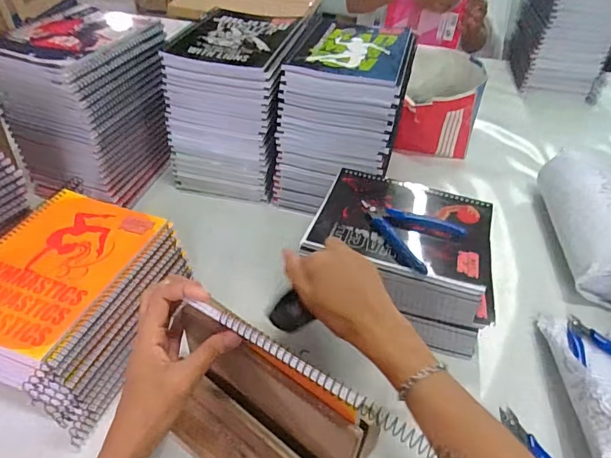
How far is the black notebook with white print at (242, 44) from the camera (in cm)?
64.7
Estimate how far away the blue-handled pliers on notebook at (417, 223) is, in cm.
52.2
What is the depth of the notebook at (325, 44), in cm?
62.0
